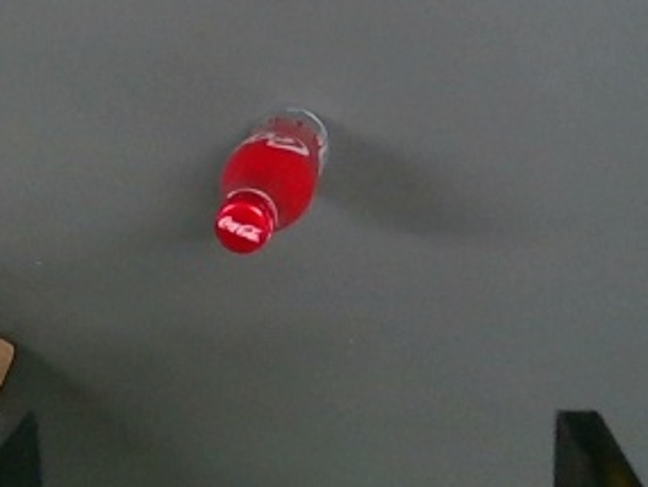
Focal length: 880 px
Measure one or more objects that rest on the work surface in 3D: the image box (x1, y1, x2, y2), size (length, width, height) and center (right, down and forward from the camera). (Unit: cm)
1. red coca-cola bottle: [216, 109, 327, 253], [4.5, 4.2, 18.6], [-2.5, -4.7, 51.0] cm

